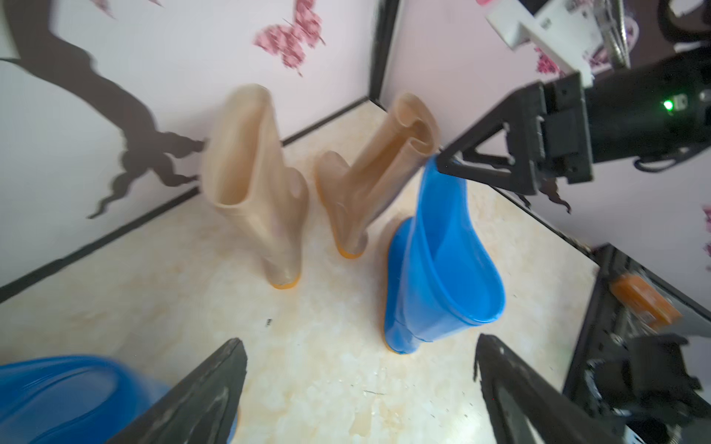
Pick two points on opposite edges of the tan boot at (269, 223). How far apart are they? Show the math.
Real span ~ 27.2 cm
Endpoints: (223, 110), (294, 285)
Apparent span = sqrt((294 - 223)**2 + (285 - 110)**2) = 189 px
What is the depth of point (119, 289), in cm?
39.8
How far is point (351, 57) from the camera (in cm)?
69.7
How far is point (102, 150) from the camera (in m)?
0.396
